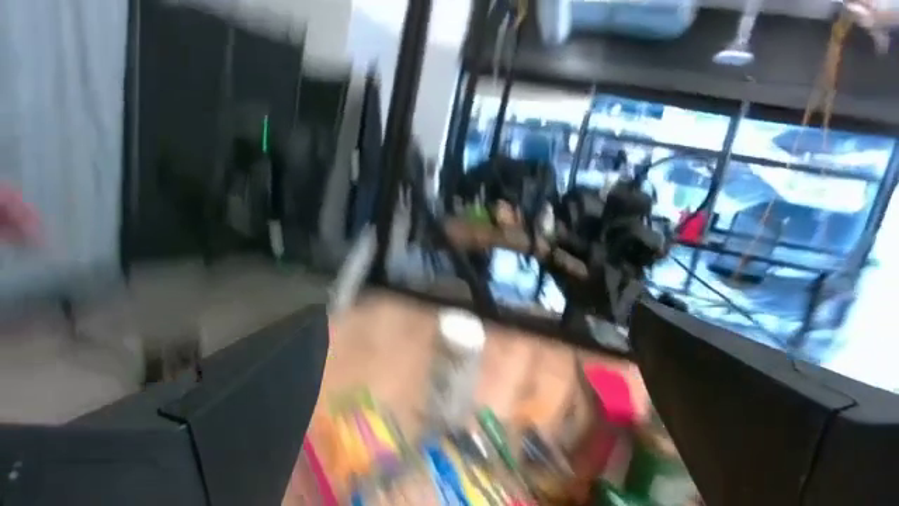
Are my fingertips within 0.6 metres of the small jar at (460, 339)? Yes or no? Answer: yes
